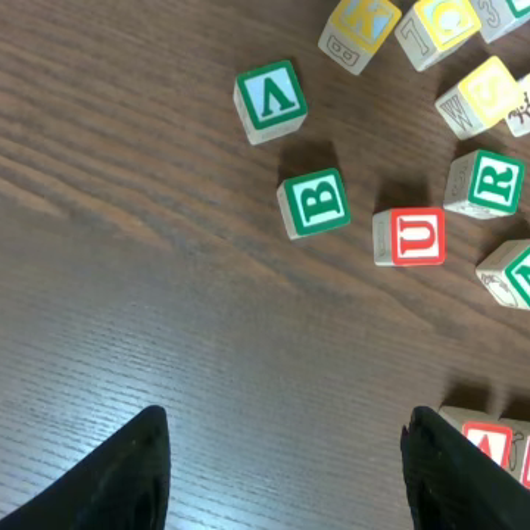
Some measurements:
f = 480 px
1. To grab the block at pixel x=520, y=273 from the side while staying clear of the wooden cube at pixel x=408, y=237, approach from its left or right side, camera's view?
right
2. Someone directly in front of the camera, looking back at it, wants to face the wooden cube at pixel x=408, y=237. Should they turn left or right?
left
3. A vertical line starts at the photo's centre and slides sideways. To cross the block at pixel x=520, y=273 before reaching a side edge, which way should it slide, right or left?
right
